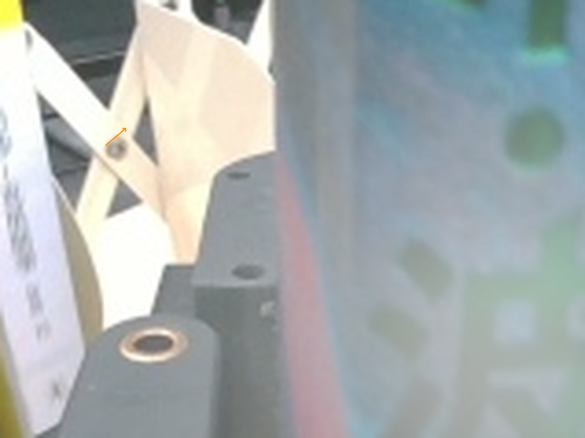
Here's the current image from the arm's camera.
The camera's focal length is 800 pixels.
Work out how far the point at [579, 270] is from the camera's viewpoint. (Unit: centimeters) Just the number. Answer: 4.4
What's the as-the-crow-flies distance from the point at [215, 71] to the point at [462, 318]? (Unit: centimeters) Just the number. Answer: 24.1
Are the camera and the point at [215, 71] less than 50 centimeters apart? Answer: Yes.
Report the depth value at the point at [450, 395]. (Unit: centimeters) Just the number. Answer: 4.7
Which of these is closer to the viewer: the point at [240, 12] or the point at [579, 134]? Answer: point at [579, 134]
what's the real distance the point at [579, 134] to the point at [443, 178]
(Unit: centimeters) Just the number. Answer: 0.7
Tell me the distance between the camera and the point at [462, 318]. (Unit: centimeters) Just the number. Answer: 4.5
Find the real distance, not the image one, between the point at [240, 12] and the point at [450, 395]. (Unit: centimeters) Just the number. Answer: 217.5
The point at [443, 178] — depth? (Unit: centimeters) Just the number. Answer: 4.2
